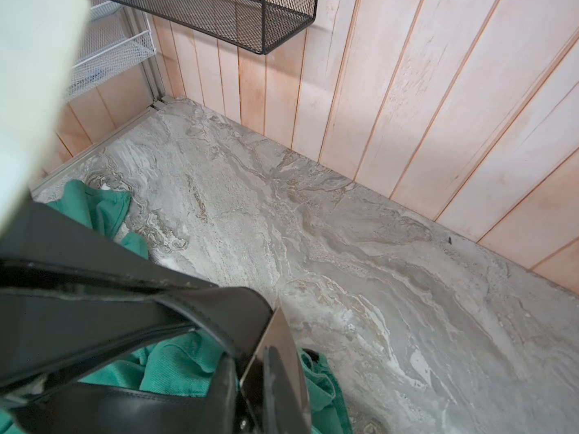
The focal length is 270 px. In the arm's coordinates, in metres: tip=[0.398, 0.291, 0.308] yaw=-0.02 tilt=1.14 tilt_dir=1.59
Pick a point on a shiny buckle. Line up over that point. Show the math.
Shiny buckle: pixel (273, 349)
Spot straight below the gripper: (268, 422)
Offset right in the image ≈ 0.007 m
Offset up in the image ≈ 0.003 m
Image right, in the arm's axes = (cos(yaw), sin(yaw)) = (cos(-0.02), sin(-0.02)) = (1.000, -0.020)
Image up, in the arm's axes = (-sin(yaw), cos(yaw)) = (0.020, 1.000)
Move = offset right * image right + offset up * image up = 0.007 * (1.000, -0.020) + 0.003 * (0.020, 1.000) = (0.007, 0.003) m
New position = tip + move = (0.398, 0.291) + (0.007, 0.003) = (0.405, 0.294) m
Length of the move = sqrt(0.007^2 + 0.003^2) = 0.008 m
Lined up before moving (within 0.02 m)? 0.008 < 0.02, so yes
